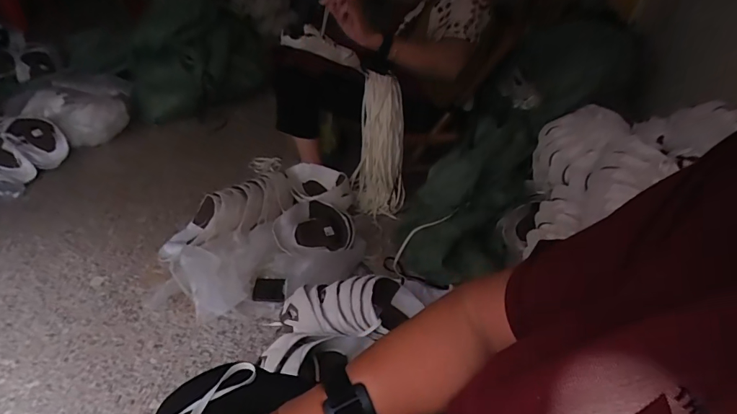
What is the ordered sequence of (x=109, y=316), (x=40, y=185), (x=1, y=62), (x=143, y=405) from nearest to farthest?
(x=143, y=405)
(x=109, y=316)
(x=40, y=185)
(x=1, y=62)

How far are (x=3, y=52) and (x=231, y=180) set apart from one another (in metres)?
1.67

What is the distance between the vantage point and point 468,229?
1.15 m

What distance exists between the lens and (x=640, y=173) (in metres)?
0.81

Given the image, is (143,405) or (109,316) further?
(109,316)

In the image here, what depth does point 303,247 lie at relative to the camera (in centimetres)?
111.3

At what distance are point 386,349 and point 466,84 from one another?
91.5 centimetres

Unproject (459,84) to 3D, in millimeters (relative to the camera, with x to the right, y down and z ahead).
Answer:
(235, -319, 1094)

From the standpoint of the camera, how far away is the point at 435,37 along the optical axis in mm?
968

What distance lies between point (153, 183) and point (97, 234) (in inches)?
10.28

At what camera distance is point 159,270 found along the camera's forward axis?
1.07 m

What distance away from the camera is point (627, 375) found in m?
0.19

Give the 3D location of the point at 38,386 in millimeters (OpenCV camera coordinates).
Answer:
(-669, 363, 855)

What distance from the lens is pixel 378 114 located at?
3.976 feet

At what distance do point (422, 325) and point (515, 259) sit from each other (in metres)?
0.83

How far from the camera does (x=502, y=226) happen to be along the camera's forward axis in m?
1.13

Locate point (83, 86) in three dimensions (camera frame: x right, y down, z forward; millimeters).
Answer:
(-1156, -490, 1709)

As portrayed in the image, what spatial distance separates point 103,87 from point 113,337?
1.23 meters

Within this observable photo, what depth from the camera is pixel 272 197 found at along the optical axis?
4.091 feet

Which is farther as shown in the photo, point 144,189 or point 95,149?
point 95,149

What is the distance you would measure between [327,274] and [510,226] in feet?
1.66

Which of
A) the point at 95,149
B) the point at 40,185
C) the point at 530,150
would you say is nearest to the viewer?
the point at 530,150
